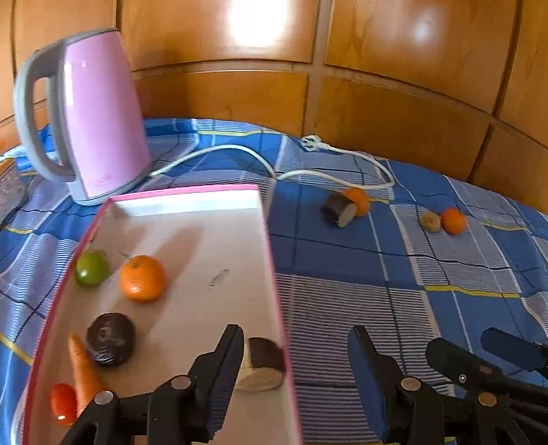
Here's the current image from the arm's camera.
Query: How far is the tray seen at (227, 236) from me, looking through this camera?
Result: The tray seen at (227, 236) sits 27.0 centimeters from the camera.
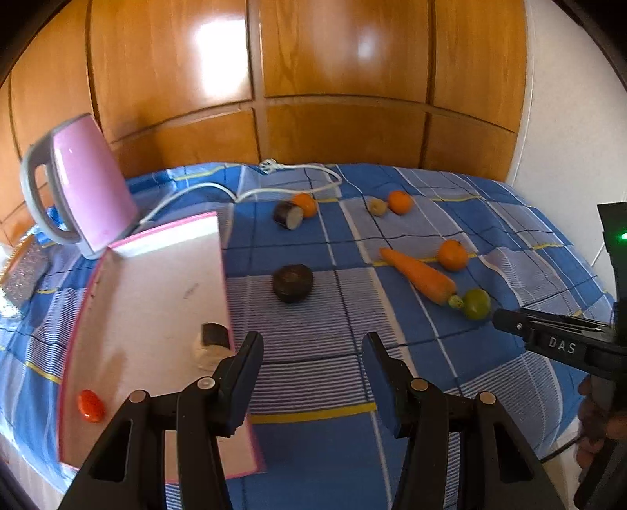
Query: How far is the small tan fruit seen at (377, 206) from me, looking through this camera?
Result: The small tan fruit seen at (377, 206) sits 33.4 centimeters from the camera.
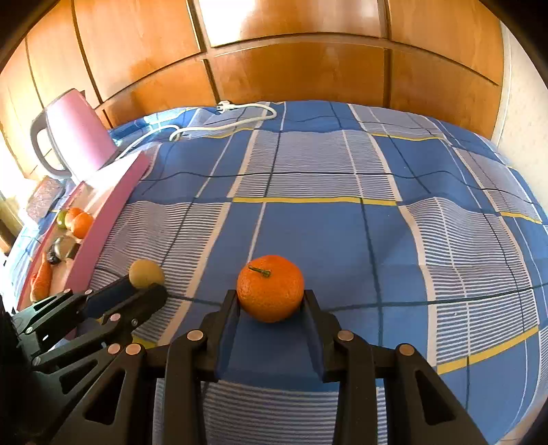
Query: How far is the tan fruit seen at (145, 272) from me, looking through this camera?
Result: The tan fruit seen at (145, 272) sits 13.1 centimeters from the camera.
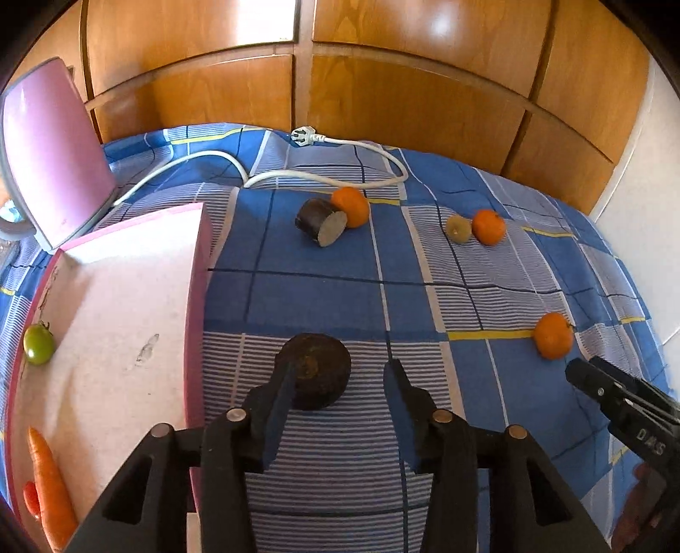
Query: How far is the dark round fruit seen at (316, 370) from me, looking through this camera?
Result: The dark round fruit seen at (316, 370) sits 12.5 centimeters from the camera.
